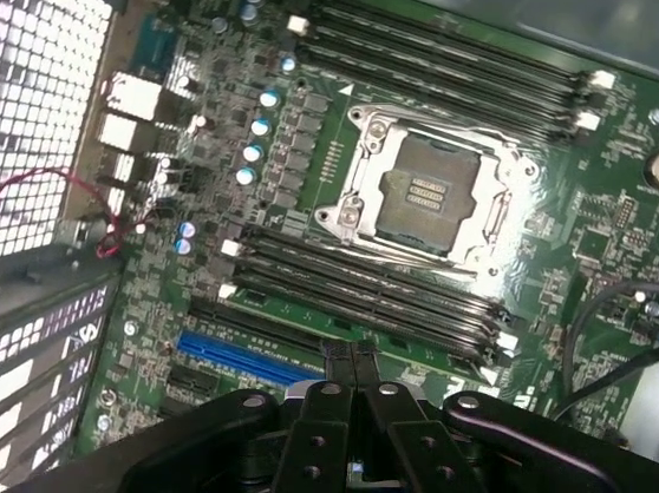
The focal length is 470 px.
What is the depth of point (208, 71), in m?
0.243
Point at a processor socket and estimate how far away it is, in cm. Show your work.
Pixel: (430, 183)
Opposite edges: (349, 167), (504, 218)
Apparent size = √((504 - 349)² + (218 - 167)²) = 163 px
Actual size ≈ 8.4 cm
Distance = focal length × actual size / apparent size = 470 × 8.4 / 163 = 24.2 cm
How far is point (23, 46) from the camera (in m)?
0.160
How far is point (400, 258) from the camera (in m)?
0.246
